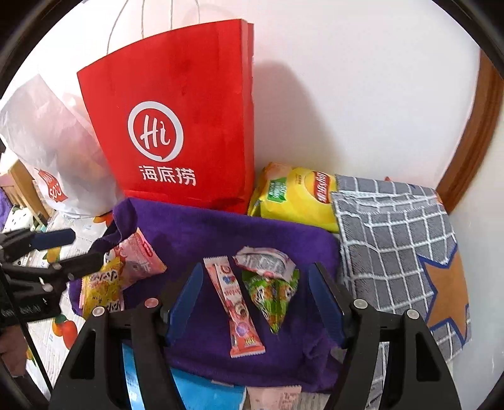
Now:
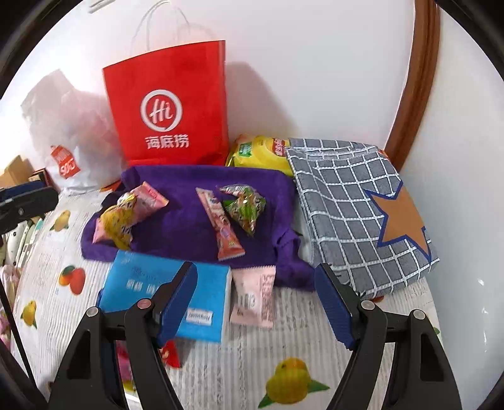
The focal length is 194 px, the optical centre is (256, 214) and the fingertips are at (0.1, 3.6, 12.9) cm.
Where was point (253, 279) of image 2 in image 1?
[272, 396]
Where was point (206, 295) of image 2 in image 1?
out of view
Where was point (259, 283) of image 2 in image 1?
[279, 401]
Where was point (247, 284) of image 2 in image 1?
[264, 401]
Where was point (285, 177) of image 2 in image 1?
[328, 238]
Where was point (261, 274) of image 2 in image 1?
[283, 392]
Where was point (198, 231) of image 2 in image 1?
[206, 311]
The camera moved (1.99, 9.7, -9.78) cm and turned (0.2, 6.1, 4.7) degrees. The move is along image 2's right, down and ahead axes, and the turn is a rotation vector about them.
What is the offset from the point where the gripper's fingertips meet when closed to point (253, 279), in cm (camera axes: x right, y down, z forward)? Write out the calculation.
Same point in image 1: (272, 396)
Lens distortion: too large to triangulate
Estimated depth ~ 22.1 cm
Right of the camera ~ -0.3 cm
Down from the camera ~ 7.7 cm
Offset = (right, down, depth) - fingertips = (-0.3, 7.7, 22.1) - (0.1, 3.6, 12.9) = (-0.4, 4.1, 9.2) cm
Would closing now pinch that exact spot? no
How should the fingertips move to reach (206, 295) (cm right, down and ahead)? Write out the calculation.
Same point in image 1: out of view, so can't triangulate
Estimated depth ~ 17.9 cm
Right of the camera ~ -5.1 cm
Down from the camera ~ 8.2 cm
Offset = (right, down, depth) - fingertips = (-5.1, 8.2, 17.9) - (0.1, 3.6, 12.9) = (-5.2, 4.6, 5.0) cm
Would closing now pinch that exact spot? no
